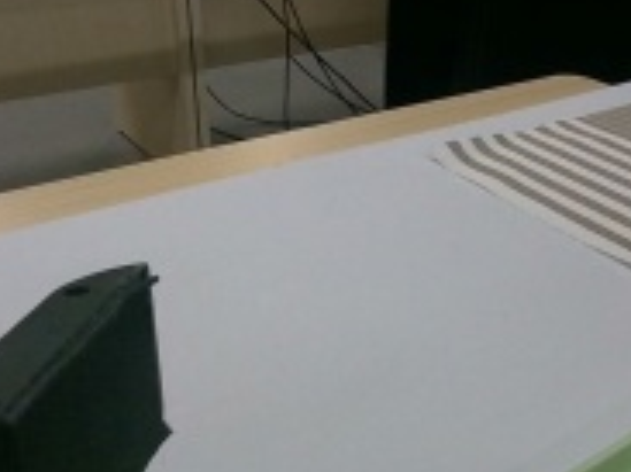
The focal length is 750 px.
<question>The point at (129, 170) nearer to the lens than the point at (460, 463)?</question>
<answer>no</answer>
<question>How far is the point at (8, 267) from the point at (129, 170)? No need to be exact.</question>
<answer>13 cm</answer>
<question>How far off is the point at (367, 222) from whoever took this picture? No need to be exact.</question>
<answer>44 cm</answer>
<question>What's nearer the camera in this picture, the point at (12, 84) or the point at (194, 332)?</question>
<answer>the point at (194, 332)</answer>
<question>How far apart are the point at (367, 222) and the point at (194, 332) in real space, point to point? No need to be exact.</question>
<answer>13 cm</answer>
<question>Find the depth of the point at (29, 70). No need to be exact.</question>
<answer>153 cm</answer>
